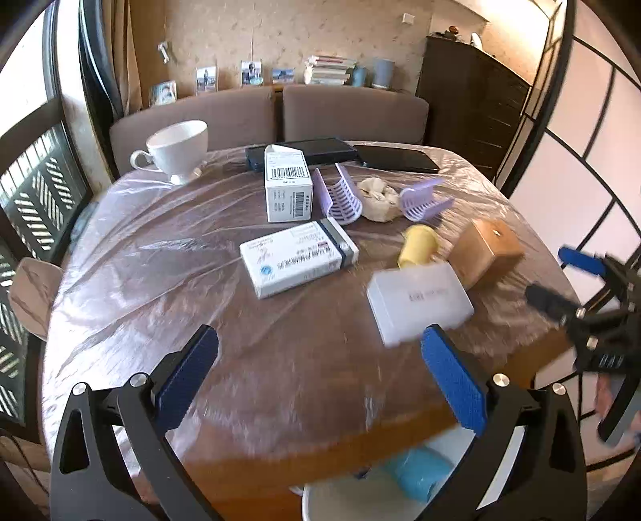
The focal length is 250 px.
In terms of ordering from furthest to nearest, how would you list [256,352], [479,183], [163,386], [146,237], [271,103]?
[271,103] > [479,183] > [146,237] > [256,352] > [163,386]

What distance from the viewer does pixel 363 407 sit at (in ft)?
0.458

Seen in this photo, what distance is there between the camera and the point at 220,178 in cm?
28.7

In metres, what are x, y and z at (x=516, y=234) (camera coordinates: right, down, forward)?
(0.292, -0.040, 0.274)

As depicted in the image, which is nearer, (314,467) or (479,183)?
(314,467)

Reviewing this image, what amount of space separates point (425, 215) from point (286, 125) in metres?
1.194

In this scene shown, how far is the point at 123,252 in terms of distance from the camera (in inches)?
7.83

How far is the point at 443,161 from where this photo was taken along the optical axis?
38.6 cm

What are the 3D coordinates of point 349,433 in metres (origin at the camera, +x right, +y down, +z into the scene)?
(0.020, 0.109, 0.128)

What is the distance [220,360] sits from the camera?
0.151 metres

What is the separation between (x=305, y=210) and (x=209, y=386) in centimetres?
17.6

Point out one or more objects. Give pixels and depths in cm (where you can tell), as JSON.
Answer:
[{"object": "plastic-covered table", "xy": [161, 261], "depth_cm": 19.7}, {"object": "white-grey box", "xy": [299, 259], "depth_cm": 19.2}, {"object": "yellow cup", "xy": [418, 244], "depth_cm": 19.8}, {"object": "white cup", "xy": [176, 150], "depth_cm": 23.0}, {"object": "white bin", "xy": [339, 503]}, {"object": "barcoded white box", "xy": [287, 188], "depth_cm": 21.2}]

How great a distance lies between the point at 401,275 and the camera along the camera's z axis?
0.179 m

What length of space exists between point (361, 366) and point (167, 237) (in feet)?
0.710

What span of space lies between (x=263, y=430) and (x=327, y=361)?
0.210 ft

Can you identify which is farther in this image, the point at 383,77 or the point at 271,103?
the point at 383,77

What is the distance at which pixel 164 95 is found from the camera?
0.933 meters

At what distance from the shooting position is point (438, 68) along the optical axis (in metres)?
1.106
